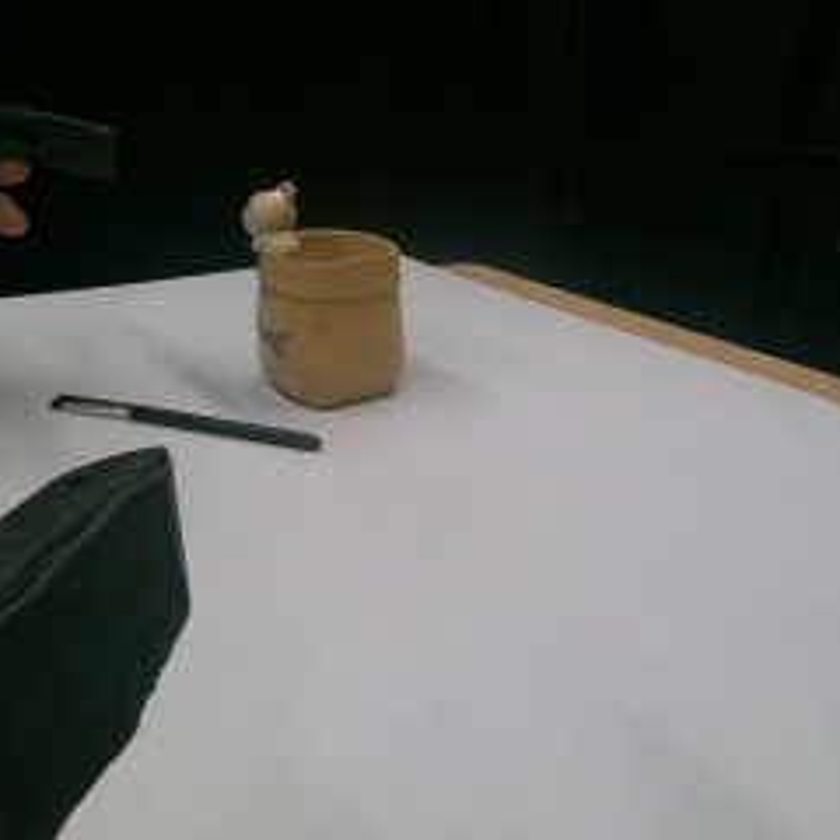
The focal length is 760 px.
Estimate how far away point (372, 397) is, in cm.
40.7
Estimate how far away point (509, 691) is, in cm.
21.7
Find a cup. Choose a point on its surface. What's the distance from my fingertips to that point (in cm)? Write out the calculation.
Where the fingertips would meet: pixel (545, 464), depth ≈ 11.2 cm
Cup: pixel (330, 320), depth ≈ 37.4 cm
Forward = object depth - fingertip depth = 37.4 - 11.2 = 26.2 cm
Right of the fingertips ≈ -8.5 cm
Down from the fingertips ≈ -5.5 cm
Distance = √(forward² + right² + down²) = √(26.2² + (-8.5)² + (-5.5)²) = 28.1 cm
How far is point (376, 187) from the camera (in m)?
1.228
